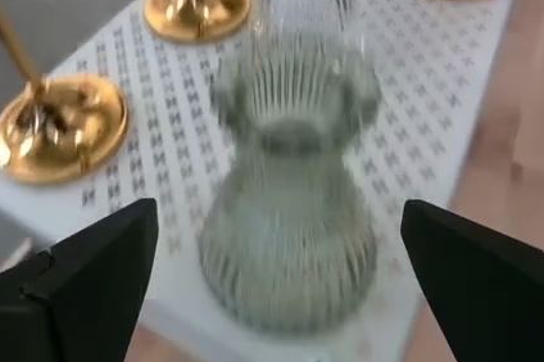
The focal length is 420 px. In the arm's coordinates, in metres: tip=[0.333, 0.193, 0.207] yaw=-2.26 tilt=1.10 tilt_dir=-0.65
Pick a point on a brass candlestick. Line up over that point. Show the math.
Brass candlestick: at (59, 129)
Spot straight below the gripper: (283, 269)
Error right in the image ≈ -0.098 m
Error up in the image ≈ 0.075 m
Image right, in the arm's axes = (cos(yaw), sin(yaw)) = (cos(-2.26), sin(-2.26)) = (-0.636, -0.772)
Image up, in the arm's axes = (-sin(yaw), cos(yaw)) = (0.772, -0.636)
Move = error right × image right + error up × image up = -0.098 × (-0.636, -0.772) + 0.075 × (0.772, -0.636) = (0.120, 0.028) m
Target = tip + move = (0.333, 0.193) + (0.120, 0.028) = (0.453, 0.221) m
Length of the move = √(0.120² + 0.028²) = 0.123 m
Lined up to begin with (within 0.02 m)? 0.123 ≥ 0.02, so no
